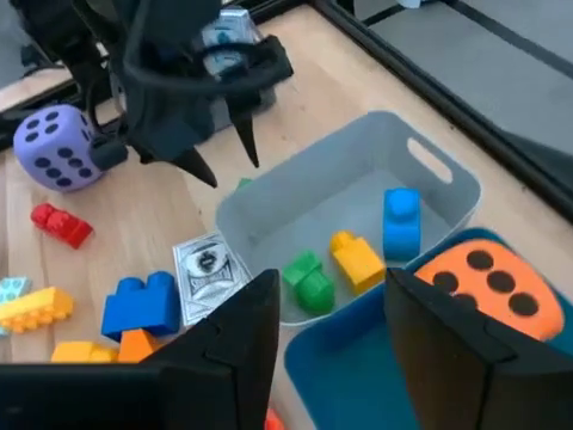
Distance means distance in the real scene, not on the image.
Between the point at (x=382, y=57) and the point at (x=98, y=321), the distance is 463 mm.
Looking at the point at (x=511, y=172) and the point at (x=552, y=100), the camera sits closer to the point at (x=511, y=172).
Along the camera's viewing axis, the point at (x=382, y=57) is 506 mm out.
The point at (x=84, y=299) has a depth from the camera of 415 mm.
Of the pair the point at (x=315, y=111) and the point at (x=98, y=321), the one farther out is the point at (x=315, y=111).
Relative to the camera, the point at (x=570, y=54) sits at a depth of 1593 mm.
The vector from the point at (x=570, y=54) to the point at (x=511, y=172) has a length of 1681 mm.
